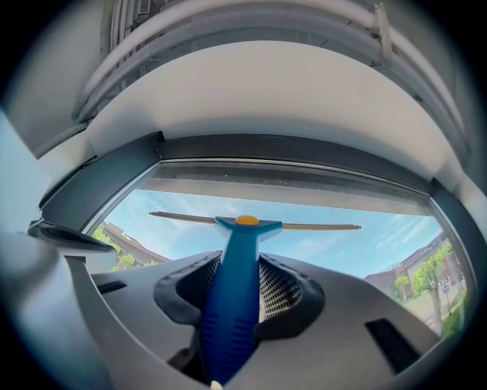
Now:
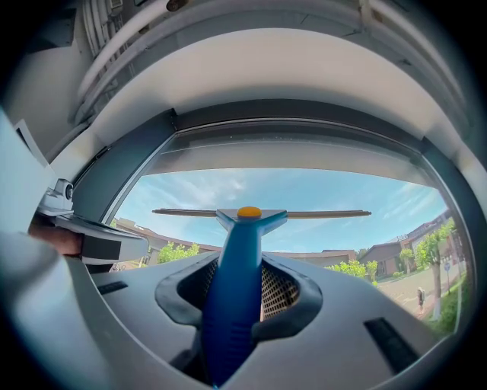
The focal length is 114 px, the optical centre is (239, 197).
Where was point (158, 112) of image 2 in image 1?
[146, 133]
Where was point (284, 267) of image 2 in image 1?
on the gripper
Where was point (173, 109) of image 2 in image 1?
[160, 132]
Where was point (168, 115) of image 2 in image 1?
[153, 139]
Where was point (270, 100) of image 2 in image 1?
[280, 136]
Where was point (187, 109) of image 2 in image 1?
[177, 135]
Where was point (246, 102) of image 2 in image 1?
[249, 136]
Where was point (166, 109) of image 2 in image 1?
[153, 131]
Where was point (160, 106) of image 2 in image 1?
[147, 126]
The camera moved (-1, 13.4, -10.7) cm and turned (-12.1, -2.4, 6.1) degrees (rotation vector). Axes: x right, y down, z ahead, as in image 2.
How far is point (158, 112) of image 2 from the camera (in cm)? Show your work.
Same point in image 1: (146, 133)
Lens distortion: too large to triangulate
Depth by eye ~ 46.0 cm
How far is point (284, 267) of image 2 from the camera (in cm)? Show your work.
Same point in image 1: it moves with the camera, so can't triangulate
Depth by eye ~ 7.0 cm
